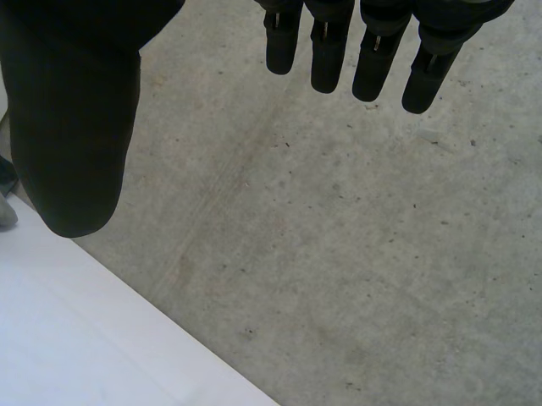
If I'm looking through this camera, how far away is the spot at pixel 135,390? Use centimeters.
It's about 44.5 cm away.

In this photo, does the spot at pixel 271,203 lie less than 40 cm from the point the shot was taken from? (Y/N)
N

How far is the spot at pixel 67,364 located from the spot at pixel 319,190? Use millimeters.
Straight line: 476 mm.

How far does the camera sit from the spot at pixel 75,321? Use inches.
It's about 19.8 in away.

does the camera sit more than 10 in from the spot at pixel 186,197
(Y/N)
Y

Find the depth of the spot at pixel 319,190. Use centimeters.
The camera is 64.3 cm from the spot at pixel 319,190.

